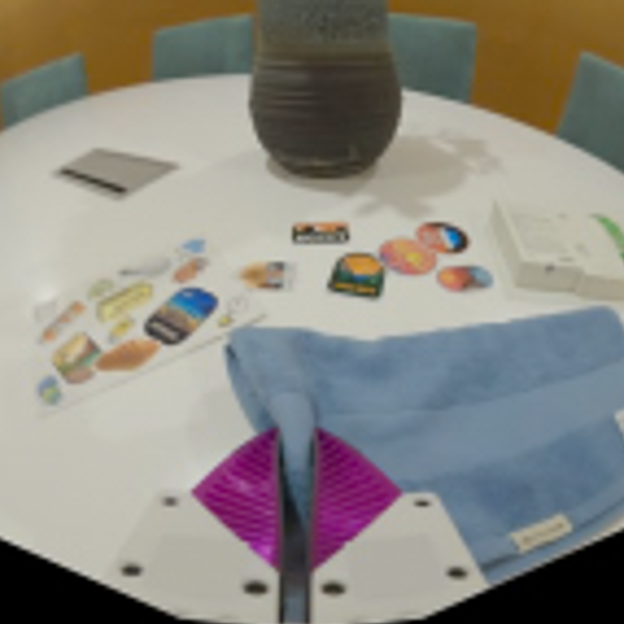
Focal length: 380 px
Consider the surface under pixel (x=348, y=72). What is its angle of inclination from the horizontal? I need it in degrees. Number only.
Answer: 74
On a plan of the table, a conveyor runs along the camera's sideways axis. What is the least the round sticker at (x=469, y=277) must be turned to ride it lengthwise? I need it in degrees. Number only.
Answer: 9
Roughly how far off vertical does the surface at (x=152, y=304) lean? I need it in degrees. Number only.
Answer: 90
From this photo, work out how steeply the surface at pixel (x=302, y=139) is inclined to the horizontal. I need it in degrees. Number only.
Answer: 87
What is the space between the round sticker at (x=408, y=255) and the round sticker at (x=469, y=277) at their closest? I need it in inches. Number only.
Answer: 0.4
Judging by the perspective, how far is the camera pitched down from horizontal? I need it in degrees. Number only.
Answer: 46
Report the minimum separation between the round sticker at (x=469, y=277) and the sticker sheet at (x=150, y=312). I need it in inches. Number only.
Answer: 6.3
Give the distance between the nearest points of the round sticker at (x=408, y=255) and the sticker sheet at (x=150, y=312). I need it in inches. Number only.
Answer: 4.9
